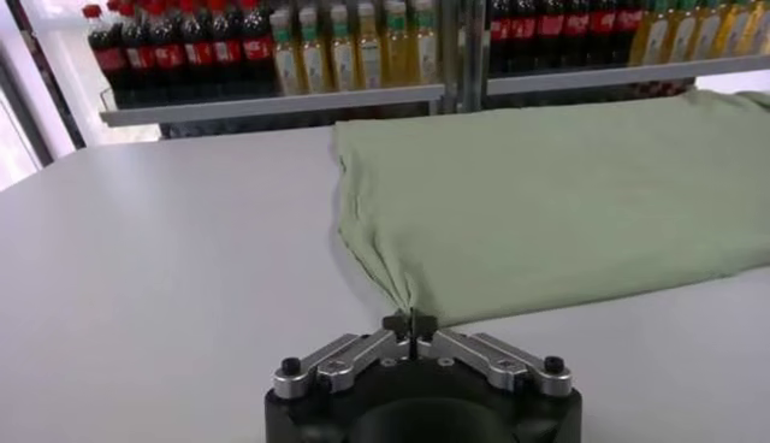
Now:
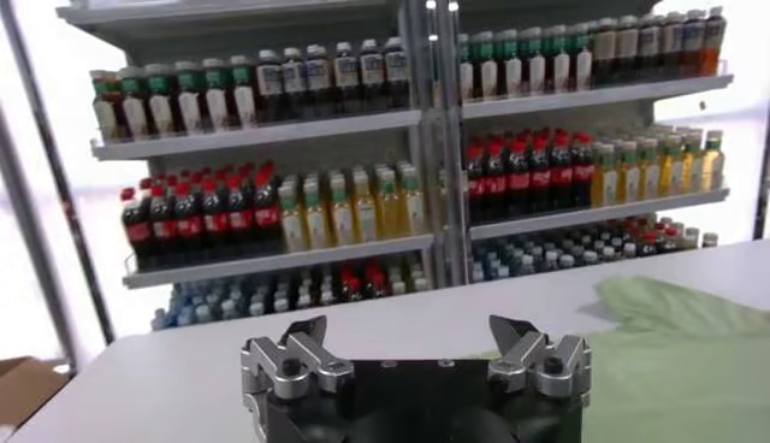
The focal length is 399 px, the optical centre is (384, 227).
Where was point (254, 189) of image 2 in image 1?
[241, 15]
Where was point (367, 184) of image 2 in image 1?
[373, 18]
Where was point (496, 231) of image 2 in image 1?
[516, 86]
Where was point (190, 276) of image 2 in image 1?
[175, 116]
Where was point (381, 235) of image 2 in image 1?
[387, 81]
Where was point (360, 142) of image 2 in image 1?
out of view
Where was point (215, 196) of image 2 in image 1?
[196, 21]
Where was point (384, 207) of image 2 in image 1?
[391, 48]
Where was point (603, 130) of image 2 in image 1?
out of view
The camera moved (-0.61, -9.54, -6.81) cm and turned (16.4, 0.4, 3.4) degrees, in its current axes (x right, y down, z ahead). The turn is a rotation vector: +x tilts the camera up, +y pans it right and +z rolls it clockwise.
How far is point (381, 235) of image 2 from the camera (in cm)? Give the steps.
In image 1: (387, 81)
Lens distortion: small
Without the rotation = (387, 81) rotated by (-16.4, -0.4, -3.4) degrees = (379, 201)
Parallax in y = 201 - 235 = -34 px
Pixels from centre = 201 - 227 = -26 px
Depth = (focal length · move down - pixels from centre · move ahead) / parallax = (399 · (-9.54) - (-26) · (-6.81)) / (-34) = (-3806.46 - 177.06) / (-34) = -3983.52 / (-34) = 117.2 cm
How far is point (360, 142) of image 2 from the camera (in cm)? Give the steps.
In image 1: out of view, so can't triangulate
Estimated depth ≈ 143.1 cm
